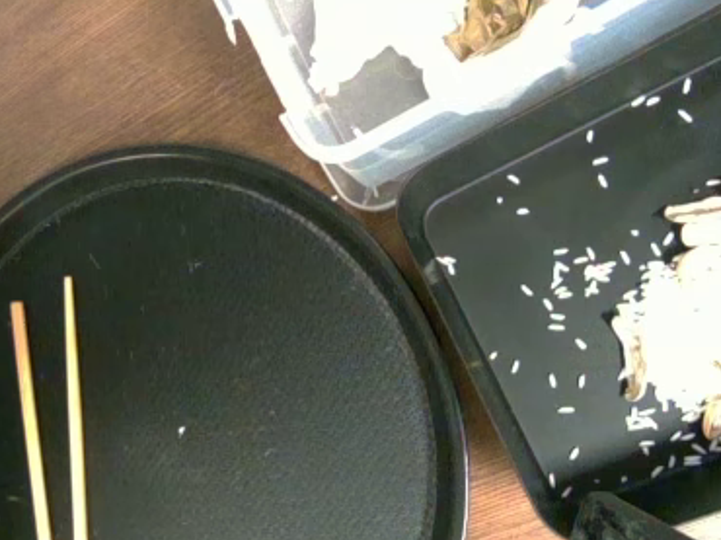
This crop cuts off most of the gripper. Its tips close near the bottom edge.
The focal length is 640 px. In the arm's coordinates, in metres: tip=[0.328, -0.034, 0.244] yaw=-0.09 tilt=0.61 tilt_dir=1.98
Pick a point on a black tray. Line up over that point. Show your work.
Black tray: pixel (279, 470)
Where the gripper would land: (419, 402)
Offset right in the picture ≈ -0.077 m
Offset up in the picture ≈ -0.040 m
Picture right, in the arm's axes = (cos(yaw), sin(yaw)) = (cos(-0.09), sin(-0.09)) = (0.996, -0.090)
Picture up, in the arm's axes = (-sin(yaw), cos(yaw)) = (0.090, 0.996)
Move = offset right × picture right + offset up × picture up = -0.077 × (0.996, -0.090) + (-0.040) × (0.090, 0.996) = (-0.080, -0.033) m
Target = tip + move = (0.328, -0.034) + (-0.080, -0.033) = (0.248, -0.067) m
Length of the move = √((-0.080)² + (-0.033)²) = 0.087 m
Already lined up (within 0.02 m)? 0.087 ≥ 0.02, so no
